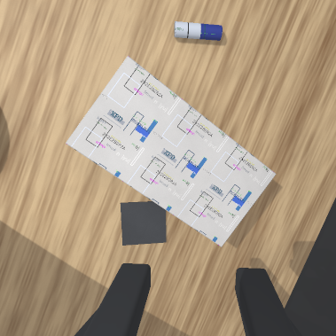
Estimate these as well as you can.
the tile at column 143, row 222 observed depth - 10 in
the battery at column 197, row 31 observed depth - 9 in
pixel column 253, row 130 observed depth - 10 in
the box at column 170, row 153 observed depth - 8 in
